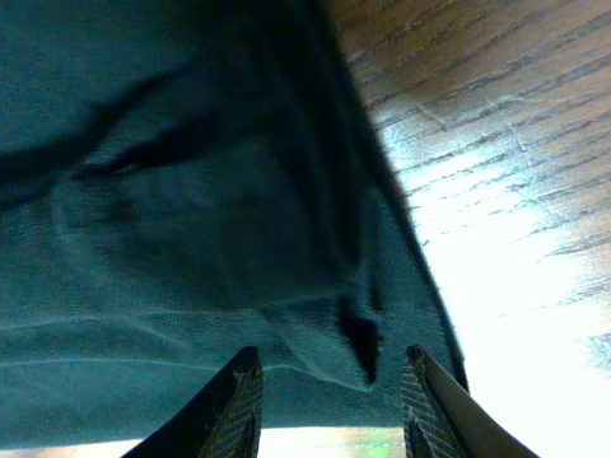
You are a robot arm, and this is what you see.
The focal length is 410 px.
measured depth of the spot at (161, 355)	5.5 in.
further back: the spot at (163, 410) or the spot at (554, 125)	The spot at (163, 410).
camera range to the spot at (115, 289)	4.4 in.
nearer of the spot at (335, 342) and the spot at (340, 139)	The spot at (340, 139).
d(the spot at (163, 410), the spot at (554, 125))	6.9 in.
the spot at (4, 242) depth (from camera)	4.5 in.
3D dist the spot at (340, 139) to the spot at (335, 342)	2.3 in.
